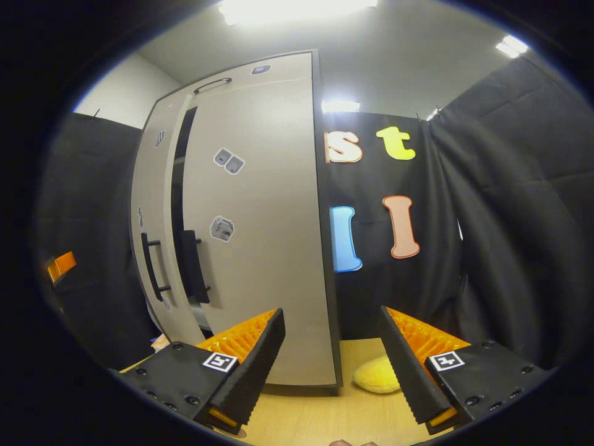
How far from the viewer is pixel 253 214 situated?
0.32 meters

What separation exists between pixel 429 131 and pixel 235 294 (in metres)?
1.35

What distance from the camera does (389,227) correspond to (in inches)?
30.57

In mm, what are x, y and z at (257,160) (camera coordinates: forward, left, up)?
(316, 70, 120)

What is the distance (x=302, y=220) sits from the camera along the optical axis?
0.31 m

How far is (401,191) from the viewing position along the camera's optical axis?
0.82 m

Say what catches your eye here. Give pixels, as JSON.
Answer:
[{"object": "light wooden table", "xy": [331, 421]}, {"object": "round yellow coaster", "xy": [375, 375]}]

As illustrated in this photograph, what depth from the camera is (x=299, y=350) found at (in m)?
0.32

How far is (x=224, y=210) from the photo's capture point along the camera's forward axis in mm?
326

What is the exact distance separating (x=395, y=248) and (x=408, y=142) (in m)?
0.71

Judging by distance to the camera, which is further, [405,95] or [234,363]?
[405,95]

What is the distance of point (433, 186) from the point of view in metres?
0.82

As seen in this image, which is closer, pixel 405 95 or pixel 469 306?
pixel 469 306

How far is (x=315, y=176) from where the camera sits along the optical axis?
0.990 feet

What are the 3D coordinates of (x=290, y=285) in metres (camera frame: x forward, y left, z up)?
(0.313, 0.013, -0.117)

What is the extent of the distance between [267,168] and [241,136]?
3.78 inches
